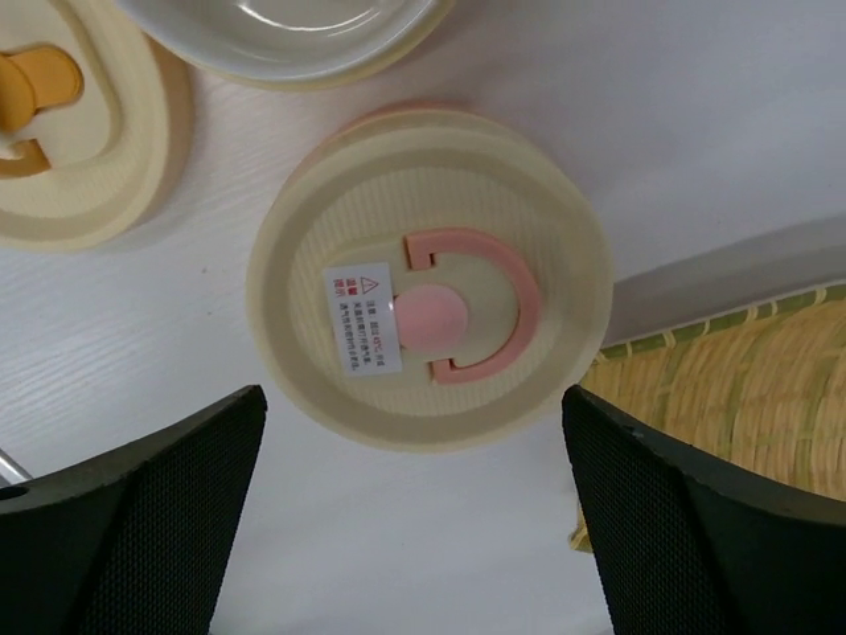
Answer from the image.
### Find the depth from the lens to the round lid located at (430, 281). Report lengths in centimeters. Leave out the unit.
15.9

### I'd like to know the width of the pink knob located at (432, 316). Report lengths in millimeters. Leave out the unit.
22

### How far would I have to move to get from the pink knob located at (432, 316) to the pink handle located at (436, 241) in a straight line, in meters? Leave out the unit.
0.024

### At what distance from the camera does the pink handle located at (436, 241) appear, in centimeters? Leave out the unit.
15.3

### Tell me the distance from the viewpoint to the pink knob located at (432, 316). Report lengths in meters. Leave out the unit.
0.163

